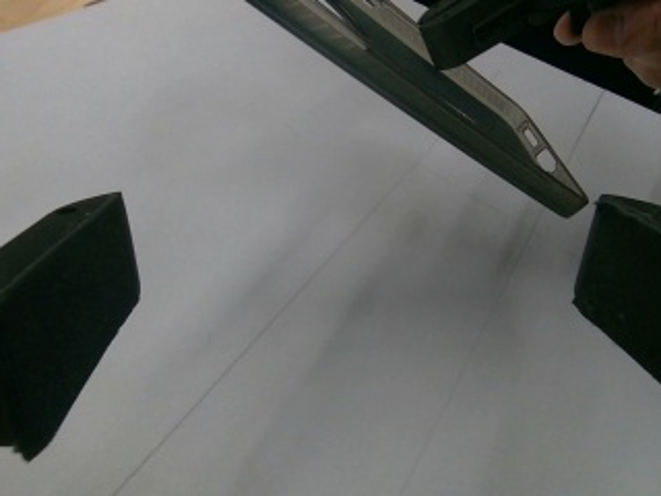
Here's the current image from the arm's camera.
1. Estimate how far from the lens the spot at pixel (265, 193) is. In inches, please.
11.0 in
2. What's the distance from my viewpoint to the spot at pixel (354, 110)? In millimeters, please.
349 mm
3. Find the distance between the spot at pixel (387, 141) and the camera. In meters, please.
0.333 m
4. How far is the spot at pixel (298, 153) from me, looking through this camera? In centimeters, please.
30.5 cm
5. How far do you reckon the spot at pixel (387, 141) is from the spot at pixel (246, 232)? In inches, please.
5.4 in
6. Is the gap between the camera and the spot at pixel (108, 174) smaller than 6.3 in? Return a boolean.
False
